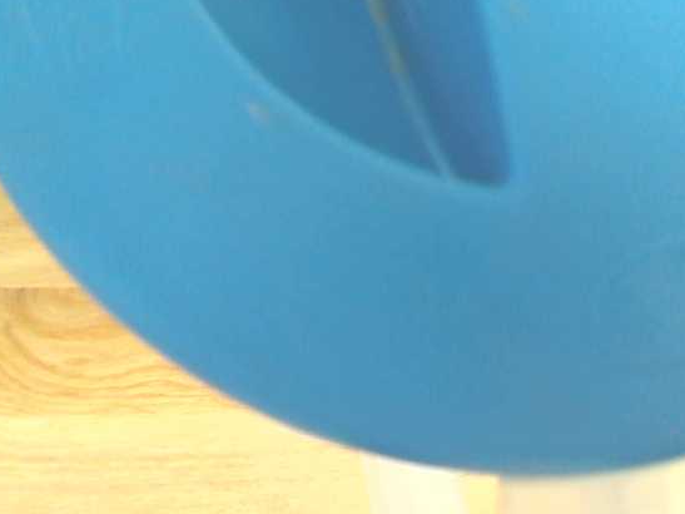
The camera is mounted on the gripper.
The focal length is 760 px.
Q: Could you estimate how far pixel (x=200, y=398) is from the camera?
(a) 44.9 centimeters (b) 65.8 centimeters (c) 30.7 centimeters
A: c
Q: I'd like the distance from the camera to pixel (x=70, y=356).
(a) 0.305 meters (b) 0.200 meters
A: a
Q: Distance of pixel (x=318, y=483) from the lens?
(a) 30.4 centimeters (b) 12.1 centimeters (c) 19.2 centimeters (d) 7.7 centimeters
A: a
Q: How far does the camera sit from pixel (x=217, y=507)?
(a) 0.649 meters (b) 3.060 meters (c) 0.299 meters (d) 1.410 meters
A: c
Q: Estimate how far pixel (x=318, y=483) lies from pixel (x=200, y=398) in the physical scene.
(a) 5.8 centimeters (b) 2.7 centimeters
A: a
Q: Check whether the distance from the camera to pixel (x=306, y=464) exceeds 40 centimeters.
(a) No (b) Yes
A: a
